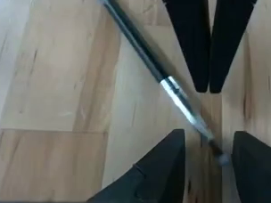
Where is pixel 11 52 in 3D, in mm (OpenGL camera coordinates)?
(-52, 21, -135)

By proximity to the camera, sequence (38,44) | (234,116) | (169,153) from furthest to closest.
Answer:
(38,44) > (234,116) > (169,153)

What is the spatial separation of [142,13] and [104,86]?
38 mm

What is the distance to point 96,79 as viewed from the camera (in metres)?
0.124

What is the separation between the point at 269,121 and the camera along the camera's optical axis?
0.350 ft

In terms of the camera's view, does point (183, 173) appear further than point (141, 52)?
No

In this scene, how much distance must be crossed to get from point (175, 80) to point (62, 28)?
5.6 cm

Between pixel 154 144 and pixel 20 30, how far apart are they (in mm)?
79

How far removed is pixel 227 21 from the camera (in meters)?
0.082

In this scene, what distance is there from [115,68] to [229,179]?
0.064 meters

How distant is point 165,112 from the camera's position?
115mm

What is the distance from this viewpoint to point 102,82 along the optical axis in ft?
0.405

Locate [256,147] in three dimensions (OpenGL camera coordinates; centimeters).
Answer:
(3.8, -1.4, -8.5)

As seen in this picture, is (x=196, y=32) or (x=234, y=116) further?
(x=234, y=116)

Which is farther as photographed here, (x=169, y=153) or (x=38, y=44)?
(x=38, y=44)

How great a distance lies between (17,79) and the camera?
0.427 feet

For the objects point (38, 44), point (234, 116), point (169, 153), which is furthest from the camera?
point (38, 44)

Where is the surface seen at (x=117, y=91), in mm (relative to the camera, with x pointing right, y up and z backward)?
(-7, 4, -121)

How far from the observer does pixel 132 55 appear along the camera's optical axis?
0.411 feet

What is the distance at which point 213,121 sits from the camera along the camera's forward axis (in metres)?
0.110

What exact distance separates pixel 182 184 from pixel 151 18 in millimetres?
75

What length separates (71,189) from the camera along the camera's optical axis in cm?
11.2
